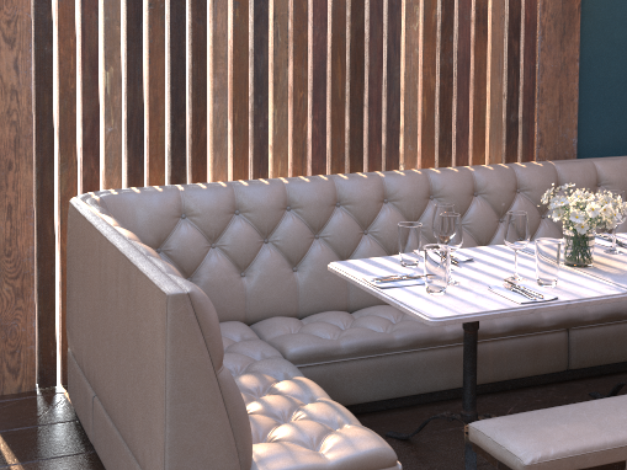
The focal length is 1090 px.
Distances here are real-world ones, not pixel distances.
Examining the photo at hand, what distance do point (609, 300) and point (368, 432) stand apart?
944mm

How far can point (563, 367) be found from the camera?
4848 millimetres

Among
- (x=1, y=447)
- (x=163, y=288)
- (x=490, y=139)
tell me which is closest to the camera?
(x=163, y=288)

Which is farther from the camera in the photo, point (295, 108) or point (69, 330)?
point (295, 108)

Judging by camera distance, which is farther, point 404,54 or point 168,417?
point 404,54

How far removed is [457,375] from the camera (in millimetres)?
4633

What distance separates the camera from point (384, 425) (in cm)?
442

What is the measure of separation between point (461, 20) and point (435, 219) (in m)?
1.59

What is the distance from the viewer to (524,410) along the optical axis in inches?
180

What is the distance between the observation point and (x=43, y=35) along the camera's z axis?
4.46 meters

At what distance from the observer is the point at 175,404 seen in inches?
123

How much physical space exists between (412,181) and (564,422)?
188cm

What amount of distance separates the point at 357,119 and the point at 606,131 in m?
1.48

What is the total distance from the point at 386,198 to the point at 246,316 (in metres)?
0.85

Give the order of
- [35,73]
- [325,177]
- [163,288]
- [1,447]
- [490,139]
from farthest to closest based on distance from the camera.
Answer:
[490,139] → [325,177] → [35,73] → [1,447] → [163,288]

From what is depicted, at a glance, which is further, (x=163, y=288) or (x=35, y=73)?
(x=35, y=73)

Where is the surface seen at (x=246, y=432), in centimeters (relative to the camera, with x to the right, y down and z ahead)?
(-19, 56, 326)

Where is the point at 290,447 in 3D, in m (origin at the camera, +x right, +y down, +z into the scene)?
(-0.07, 0.63, 3.42)

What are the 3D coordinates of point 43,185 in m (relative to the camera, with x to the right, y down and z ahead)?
(-1.13, -0.21, 4.60)

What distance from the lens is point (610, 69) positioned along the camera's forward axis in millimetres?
5673

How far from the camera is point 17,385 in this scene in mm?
4730

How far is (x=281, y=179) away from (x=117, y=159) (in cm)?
73

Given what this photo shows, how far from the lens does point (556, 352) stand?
482 centimetres
